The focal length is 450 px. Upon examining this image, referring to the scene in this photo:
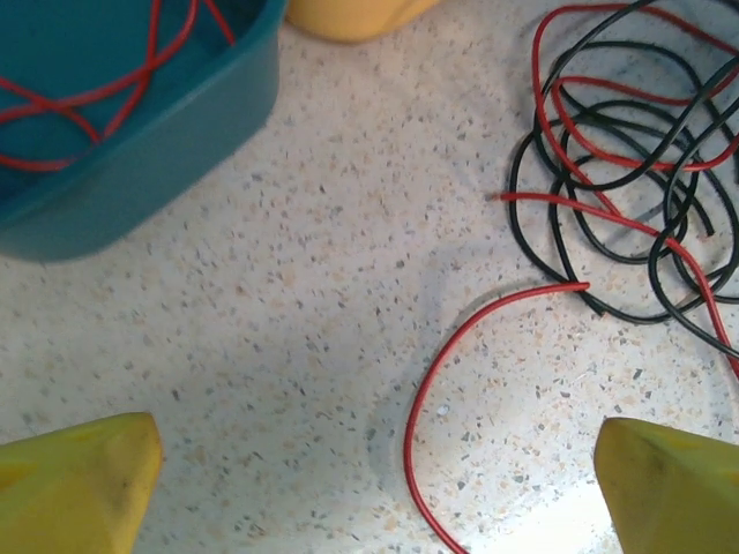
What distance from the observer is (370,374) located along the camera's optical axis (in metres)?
0.180

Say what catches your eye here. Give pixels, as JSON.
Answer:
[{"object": "single red strand", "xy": [410, 429]}]

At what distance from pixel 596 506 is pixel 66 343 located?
21.7 cm

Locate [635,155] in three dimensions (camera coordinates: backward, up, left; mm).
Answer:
(-216, 59, -129)

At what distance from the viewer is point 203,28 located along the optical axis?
21.2 centimetres

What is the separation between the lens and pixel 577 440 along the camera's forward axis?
179 mm

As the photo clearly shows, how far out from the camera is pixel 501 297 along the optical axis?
0.193 meters

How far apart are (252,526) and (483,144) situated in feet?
0.617

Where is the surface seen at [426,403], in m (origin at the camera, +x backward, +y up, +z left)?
(-0.179, -0.051, -0.023)

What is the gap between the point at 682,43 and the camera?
9.39 inches

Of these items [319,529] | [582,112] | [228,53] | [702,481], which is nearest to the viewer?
[702,481]

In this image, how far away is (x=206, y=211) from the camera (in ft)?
0.634

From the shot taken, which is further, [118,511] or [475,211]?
[475,211]

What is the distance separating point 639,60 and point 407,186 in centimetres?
14.7

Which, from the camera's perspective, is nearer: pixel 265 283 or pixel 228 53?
pixel 228 53

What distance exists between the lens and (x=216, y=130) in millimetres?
164

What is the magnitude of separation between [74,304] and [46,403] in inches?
1.52

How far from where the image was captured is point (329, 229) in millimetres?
195
